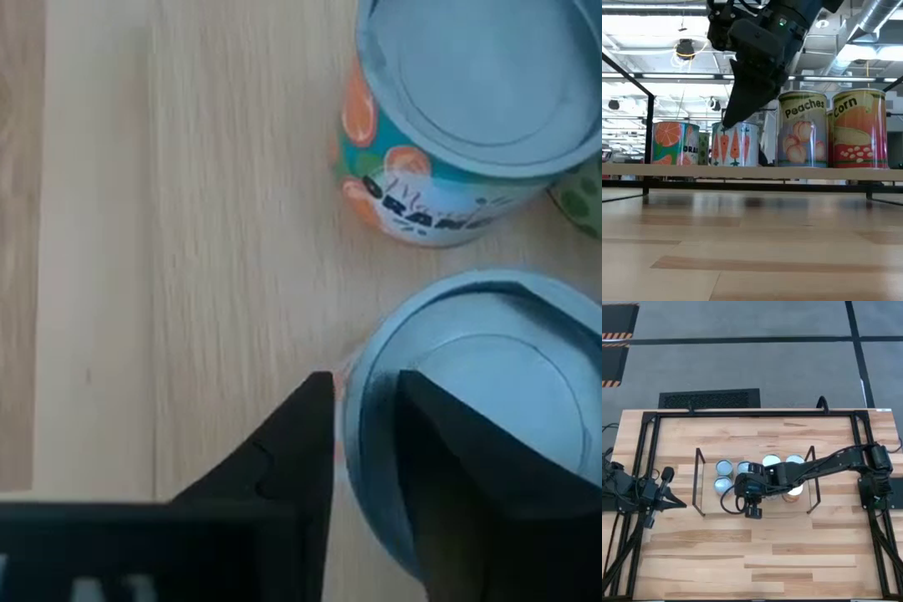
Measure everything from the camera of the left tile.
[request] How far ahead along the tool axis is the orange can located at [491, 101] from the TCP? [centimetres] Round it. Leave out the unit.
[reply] 3
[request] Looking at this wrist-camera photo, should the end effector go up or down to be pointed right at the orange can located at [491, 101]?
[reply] up
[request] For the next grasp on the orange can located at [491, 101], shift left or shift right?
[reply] right
